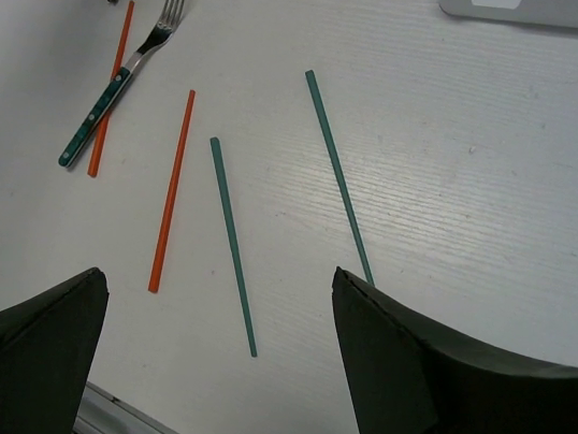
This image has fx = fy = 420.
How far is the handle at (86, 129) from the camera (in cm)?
41.3
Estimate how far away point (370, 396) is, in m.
0.110
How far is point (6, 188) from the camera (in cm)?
45.4
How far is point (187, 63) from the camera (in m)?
0.398
